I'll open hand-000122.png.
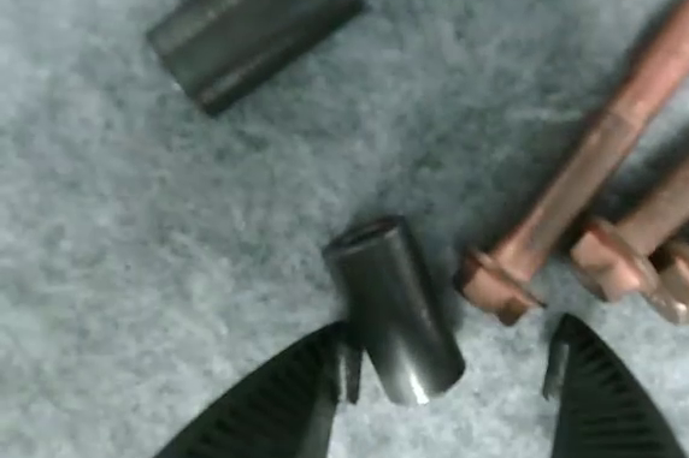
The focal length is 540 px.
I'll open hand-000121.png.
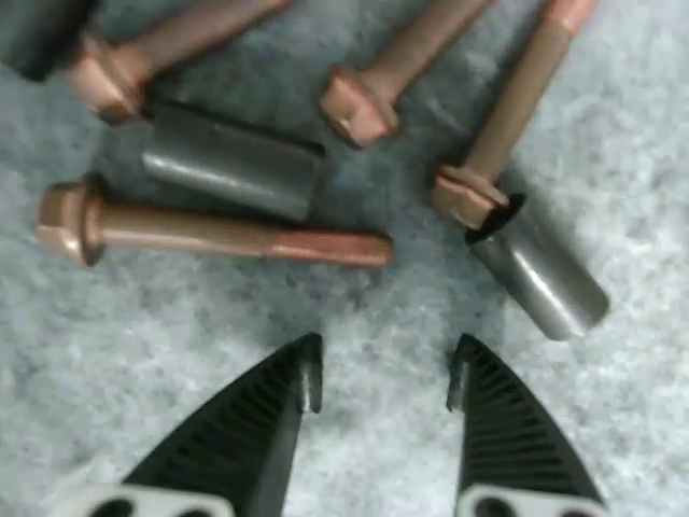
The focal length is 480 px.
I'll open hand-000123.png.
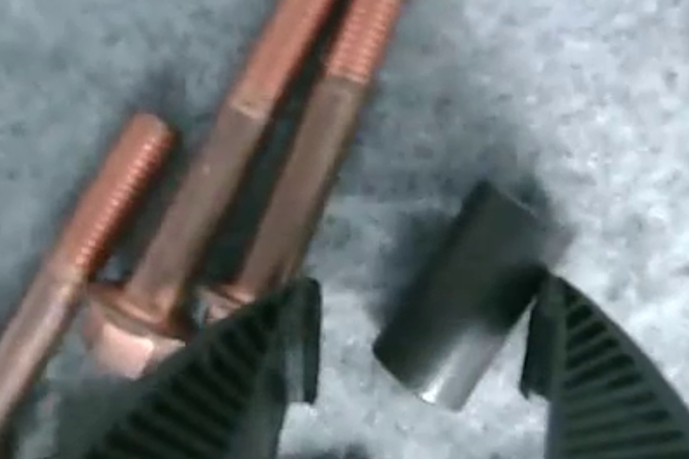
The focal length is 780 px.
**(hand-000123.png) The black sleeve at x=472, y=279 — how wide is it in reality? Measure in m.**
About 0.017m across.

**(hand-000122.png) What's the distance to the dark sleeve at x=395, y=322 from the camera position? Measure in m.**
0.104m, roughly.

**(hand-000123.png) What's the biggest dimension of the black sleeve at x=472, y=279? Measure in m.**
That's around 0.035m.

